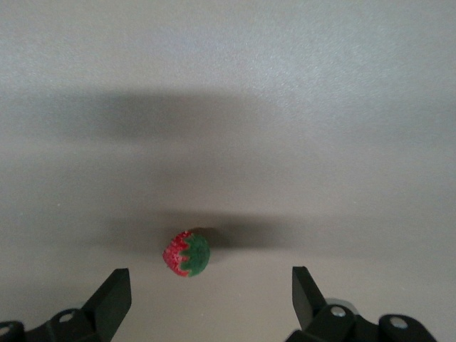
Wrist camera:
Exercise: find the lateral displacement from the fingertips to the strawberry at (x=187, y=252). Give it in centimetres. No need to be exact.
Just about 2 centimetres to the left.
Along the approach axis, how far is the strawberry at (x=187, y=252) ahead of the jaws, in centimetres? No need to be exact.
The strawberry at (x=187, y=252) is 3 centimetres ahead.
